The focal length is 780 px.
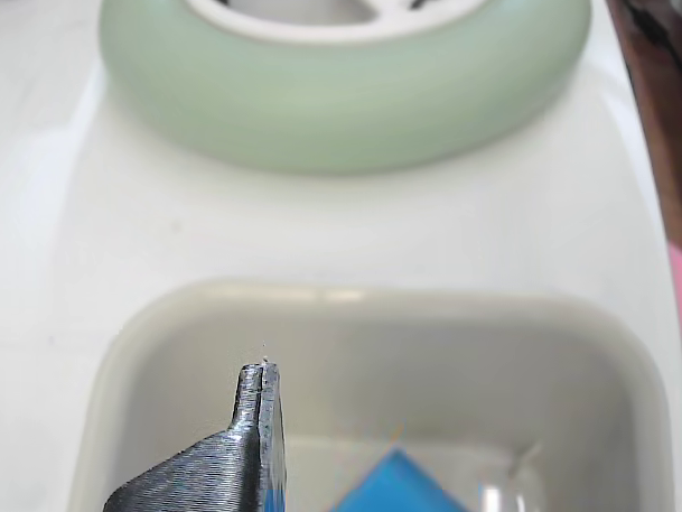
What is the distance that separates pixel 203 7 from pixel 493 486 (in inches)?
11.19

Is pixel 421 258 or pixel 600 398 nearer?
pixel 600 398

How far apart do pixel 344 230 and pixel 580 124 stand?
0.469ft

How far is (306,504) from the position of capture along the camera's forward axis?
0.917ft

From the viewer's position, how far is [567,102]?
0.40 metres

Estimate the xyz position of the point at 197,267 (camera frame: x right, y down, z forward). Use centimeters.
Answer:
(-6.5, 0.5, 34.9)

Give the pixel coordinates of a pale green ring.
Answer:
[347, 94]

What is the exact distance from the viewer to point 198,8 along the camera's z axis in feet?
1.29

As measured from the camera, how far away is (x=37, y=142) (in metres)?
0.41

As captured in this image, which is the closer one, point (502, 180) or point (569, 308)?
point (569, 308)

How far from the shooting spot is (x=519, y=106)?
1.225 feet

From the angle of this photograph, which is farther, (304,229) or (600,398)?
(304,229)

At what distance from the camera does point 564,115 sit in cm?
39.5

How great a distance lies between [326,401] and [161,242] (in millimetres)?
126

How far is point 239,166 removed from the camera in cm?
38.2

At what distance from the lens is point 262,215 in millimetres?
365

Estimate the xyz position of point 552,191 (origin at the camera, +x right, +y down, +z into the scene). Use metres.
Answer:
(0.103, -0.032, 0.365)

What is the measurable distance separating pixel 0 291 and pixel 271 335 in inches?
6.71
